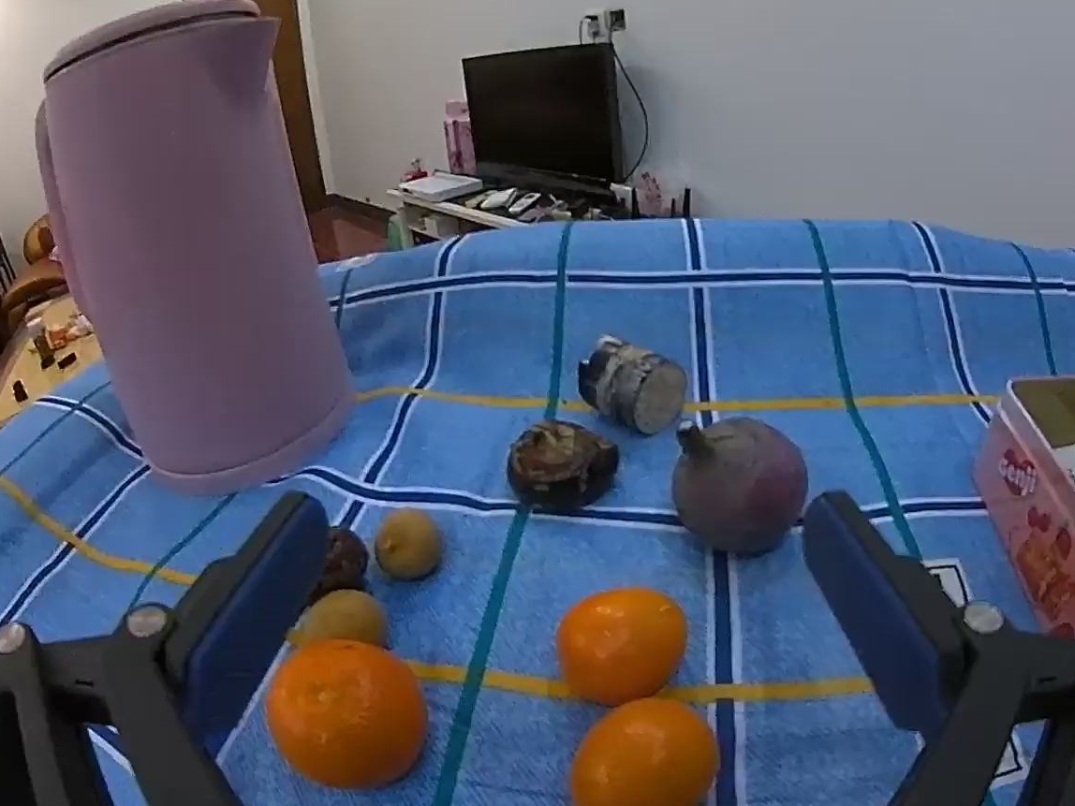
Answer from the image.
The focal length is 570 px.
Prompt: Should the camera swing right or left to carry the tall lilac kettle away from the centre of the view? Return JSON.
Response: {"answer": "right"}

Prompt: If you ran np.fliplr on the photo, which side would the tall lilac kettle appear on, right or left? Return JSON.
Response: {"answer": "right"}

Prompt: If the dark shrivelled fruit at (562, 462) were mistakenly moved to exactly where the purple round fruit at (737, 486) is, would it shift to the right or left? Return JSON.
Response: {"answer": "right"}

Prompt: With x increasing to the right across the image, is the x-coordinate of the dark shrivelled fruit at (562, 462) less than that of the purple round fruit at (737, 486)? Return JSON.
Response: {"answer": "yes"}

